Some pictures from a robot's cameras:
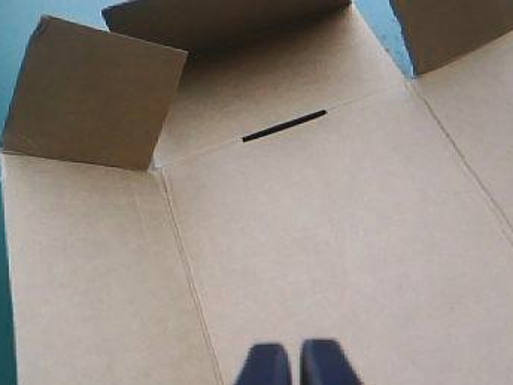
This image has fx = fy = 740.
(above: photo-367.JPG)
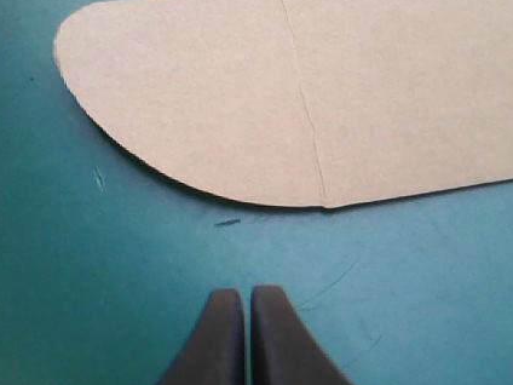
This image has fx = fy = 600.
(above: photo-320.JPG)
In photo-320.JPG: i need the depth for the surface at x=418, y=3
9.6 in.
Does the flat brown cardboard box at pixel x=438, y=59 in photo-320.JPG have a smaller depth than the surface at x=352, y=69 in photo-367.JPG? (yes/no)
Yes.
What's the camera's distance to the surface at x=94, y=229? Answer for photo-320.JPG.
8.7 in.
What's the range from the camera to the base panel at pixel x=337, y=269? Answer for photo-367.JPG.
16.5 in.
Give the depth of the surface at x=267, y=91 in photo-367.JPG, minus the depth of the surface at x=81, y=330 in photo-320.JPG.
12.2 in.
